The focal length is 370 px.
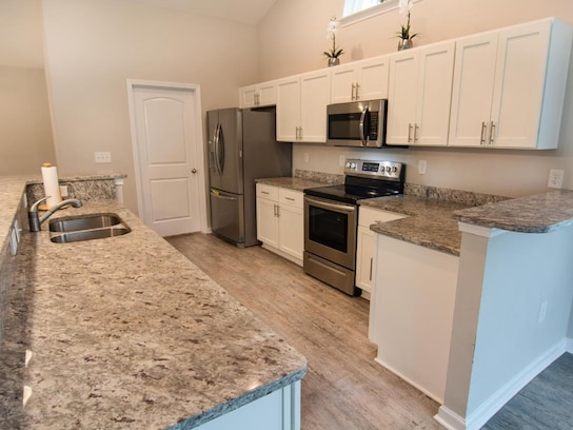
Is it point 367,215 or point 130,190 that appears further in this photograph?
point 130,190

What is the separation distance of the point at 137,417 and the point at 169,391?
0.08 metres

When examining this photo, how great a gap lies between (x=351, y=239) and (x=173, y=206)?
9.52 ft

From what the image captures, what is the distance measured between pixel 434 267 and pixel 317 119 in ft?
7.76

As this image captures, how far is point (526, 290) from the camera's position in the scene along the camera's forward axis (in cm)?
191

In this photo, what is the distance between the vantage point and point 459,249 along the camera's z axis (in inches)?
68.1

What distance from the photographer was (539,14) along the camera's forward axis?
235 cm

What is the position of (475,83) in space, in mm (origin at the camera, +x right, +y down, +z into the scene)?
(1292, -895, 2440)

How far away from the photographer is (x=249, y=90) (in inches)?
196

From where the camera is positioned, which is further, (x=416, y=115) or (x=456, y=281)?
(x=416, y=115)

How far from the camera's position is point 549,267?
208cm

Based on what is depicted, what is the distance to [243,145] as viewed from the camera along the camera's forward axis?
14.5 feet

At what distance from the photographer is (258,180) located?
14.8 feet

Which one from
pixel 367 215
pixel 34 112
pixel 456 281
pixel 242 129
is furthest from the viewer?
pixel 34 112

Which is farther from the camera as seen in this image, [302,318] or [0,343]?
[302,318]

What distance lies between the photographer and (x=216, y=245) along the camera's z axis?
4.84m

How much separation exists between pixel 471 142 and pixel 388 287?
1222 millimetres

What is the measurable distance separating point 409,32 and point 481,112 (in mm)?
1221

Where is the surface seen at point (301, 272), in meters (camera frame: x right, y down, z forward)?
(0.17, 0.61, 3.87)

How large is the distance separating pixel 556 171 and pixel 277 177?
120 inches

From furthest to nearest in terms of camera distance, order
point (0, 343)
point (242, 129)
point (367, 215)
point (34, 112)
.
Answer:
point (34, 112), point (242, 129), point (367, 215), point (0, 343)

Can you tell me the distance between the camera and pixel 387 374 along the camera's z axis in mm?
2198

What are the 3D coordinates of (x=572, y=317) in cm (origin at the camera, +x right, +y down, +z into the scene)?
(196, 70, 242)
